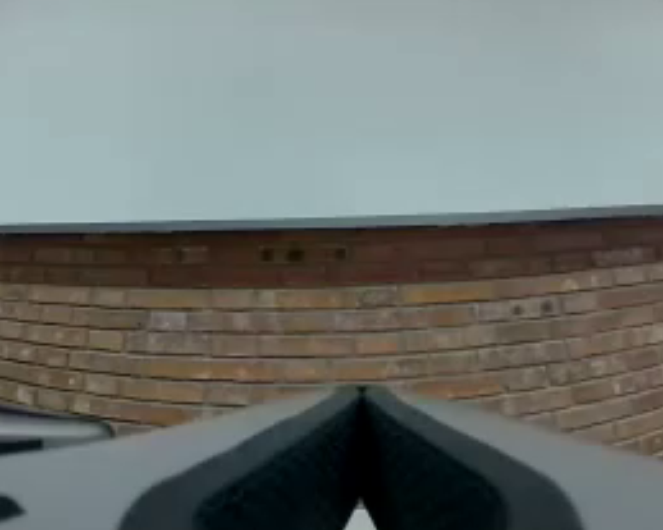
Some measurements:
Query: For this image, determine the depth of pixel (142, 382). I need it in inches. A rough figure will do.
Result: 39
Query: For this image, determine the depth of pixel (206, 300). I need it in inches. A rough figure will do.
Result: 41
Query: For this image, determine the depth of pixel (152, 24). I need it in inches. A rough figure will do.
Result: 43
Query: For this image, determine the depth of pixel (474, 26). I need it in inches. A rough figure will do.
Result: 40
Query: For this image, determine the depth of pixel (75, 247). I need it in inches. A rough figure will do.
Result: 43
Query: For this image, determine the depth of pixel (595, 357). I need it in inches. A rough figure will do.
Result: 36
